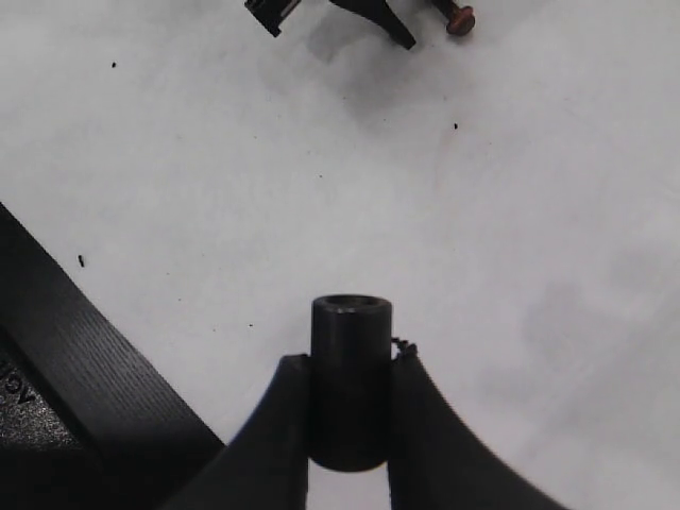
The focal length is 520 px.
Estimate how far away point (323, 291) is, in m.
0.34
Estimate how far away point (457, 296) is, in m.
0.34
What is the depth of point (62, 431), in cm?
33.4
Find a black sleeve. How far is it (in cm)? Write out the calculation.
Pixel: (351, 330)
Edges: (348, 471), (352, 294)
Span in pixels = √((352 - 348)² + (471 - 294)²) = 177 px
True span ≈ 3.5 cm
Distance from the camera = focal length × true span / span in pixels = 520 × 3.5 / 177 = 10.3 cm
